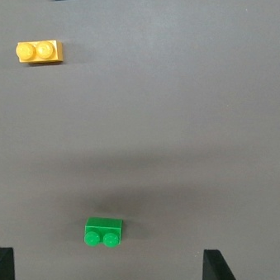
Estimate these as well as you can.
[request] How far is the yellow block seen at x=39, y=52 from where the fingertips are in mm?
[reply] 407 millimetres
